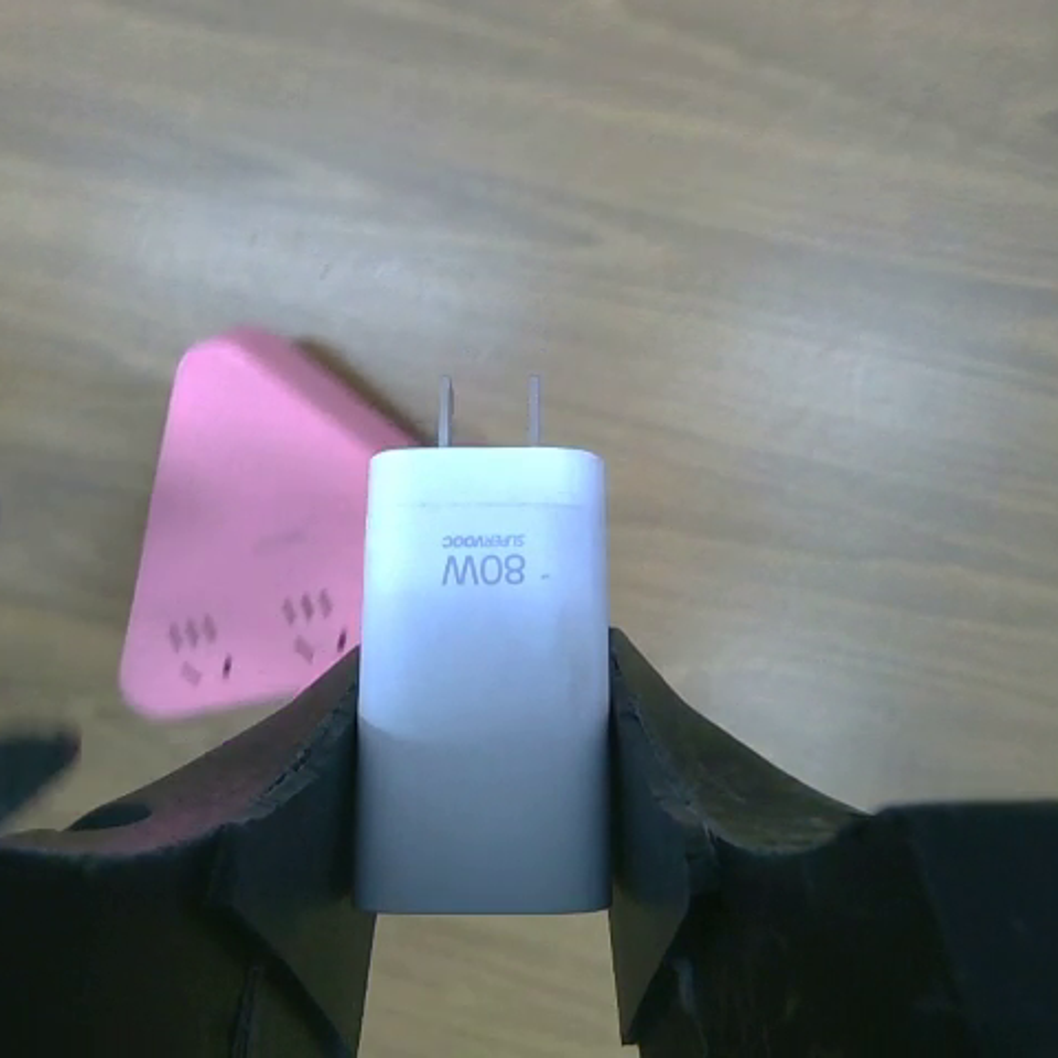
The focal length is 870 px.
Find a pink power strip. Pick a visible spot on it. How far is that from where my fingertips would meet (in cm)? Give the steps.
Where the fingertips would meet: at (495, 648), depth ≈ 14.9 cm
Pink power strip: at (245, 611), depth ≈ 27.9 cm
Forward = object depth - fingertip depth = 27.9 - 14.9 = 13.0 cm
Right of the fingertips ≈ -8.5 cm
Down from the fingertips ≈ 0.5 cm
Total distance = sqrt(forward^2 + right^2 + down^2) = sqrt(13.0^2 + (-8.5)^2 + 0.5^2) = 15.5 cm
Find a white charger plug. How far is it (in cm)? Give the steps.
Position in the image: (486, 616)
Edge pixels: (482, 448), (482, 911)
Size in pixels = 911 - 448 = 463 px
True size ≈ 5.4 cm
Depth = focal length * true size / size in pixels = 870 * 5.4 / 463 = 10.1 cm
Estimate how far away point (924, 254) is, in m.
0.265
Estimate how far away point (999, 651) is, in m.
0.283
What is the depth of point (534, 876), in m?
0.099
